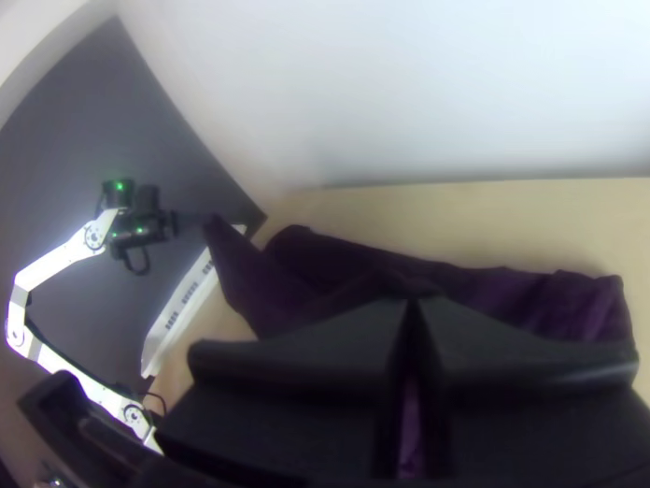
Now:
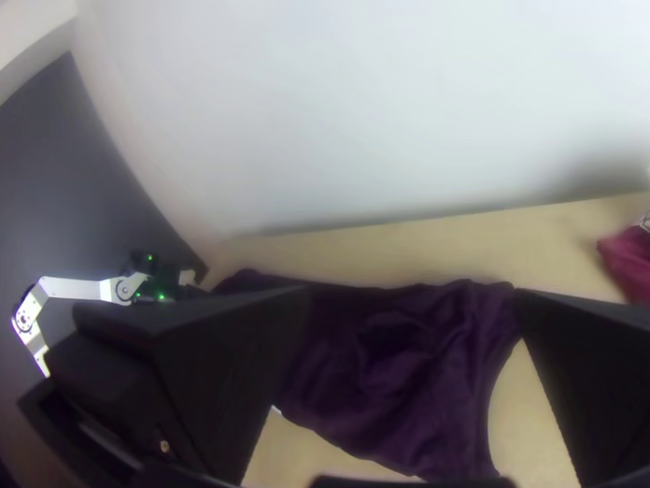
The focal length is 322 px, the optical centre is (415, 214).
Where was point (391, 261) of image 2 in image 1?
[468, 229]
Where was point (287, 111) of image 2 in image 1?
[349, 49]
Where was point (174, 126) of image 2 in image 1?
[227, 73]
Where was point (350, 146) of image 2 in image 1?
[424, 89]
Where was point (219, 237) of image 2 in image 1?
[278, 188]
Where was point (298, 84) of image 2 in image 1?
[361, 17]
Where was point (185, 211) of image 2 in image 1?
[243, 161]
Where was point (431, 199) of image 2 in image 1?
[517, 157]
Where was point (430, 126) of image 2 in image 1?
[522, 69]
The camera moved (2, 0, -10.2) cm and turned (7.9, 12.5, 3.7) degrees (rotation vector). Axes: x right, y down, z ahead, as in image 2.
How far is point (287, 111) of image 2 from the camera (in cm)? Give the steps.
Match in image 1: (349, 49)
Lens distortion: too large to triangulate
Depth ≈ 65.0 cm
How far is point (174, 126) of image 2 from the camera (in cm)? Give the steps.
Match in image 1: (227, 73)
Lens distortion: too large to triangulate
Depth ≈ 80.4 cm
